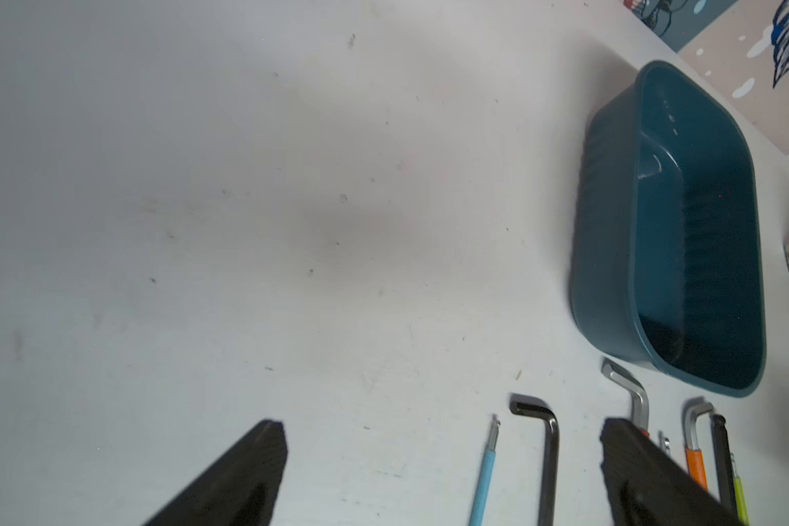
Is the teal storage box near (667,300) further left than the gripper is? True or false?
False.

how much further forward from the jaw tips to the teal storage box
0.211 meters.

